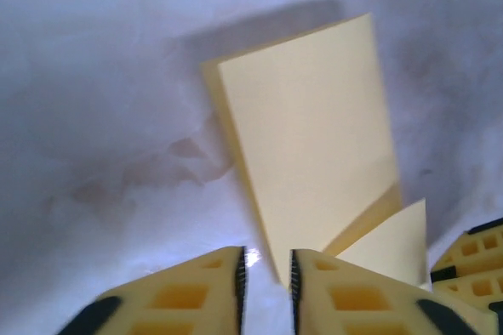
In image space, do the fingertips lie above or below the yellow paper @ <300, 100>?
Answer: Below.
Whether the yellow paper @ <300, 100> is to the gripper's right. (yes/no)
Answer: Yes.
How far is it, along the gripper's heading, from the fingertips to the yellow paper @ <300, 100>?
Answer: 0.082m.
